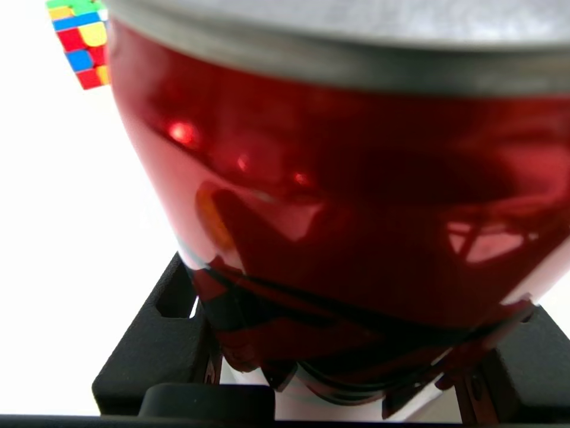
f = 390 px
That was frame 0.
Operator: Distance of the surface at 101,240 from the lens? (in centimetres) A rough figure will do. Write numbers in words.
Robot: Twenty-eight centimetres
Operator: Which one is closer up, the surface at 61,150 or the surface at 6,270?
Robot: The surface at 6,270
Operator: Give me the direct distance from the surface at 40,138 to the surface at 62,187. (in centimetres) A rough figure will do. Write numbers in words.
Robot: Seven centimetres
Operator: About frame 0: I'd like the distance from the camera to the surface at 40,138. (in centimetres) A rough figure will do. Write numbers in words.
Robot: Thirty-five centimetres
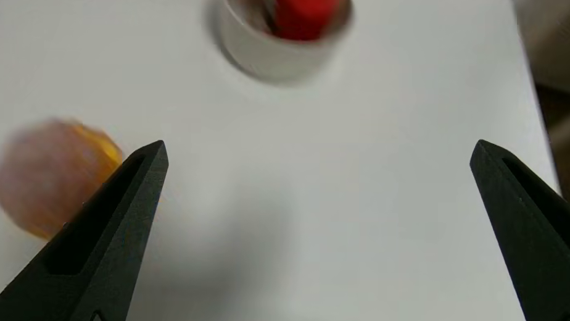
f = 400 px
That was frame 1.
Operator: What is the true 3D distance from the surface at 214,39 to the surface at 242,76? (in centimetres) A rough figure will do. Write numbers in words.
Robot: Five centimetres
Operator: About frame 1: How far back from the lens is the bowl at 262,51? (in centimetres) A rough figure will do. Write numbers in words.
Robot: Thirty-three centimetres
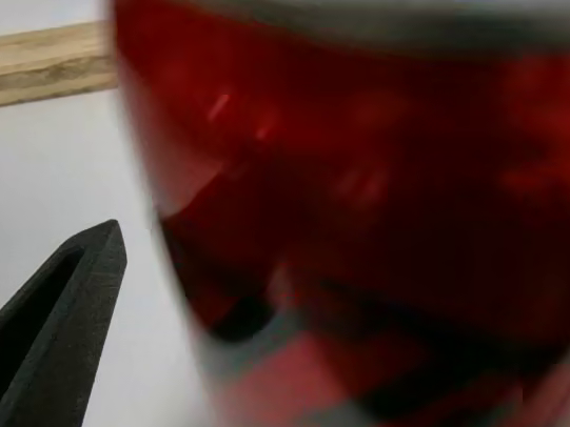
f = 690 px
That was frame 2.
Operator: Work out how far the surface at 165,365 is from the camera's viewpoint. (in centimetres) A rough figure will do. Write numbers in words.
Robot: Twenty-two centimetres
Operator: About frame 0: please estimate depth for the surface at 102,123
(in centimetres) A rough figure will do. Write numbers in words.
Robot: Thirty-six centimetres
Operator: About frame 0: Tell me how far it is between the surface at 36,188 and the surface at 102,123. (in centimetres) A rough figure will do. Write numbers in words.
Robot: Nine centimetres
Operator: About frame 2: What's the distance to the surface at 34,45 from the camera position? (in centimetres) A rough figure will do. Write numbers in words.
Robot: Thirty-two centimetres
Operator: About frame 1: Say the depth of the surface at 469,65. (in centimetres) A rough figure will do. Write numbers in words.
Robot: Forty-seven centimetres
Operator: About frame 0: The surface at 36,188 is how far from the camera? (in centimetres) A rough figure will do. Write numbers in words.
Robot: Thirty-one centimetres
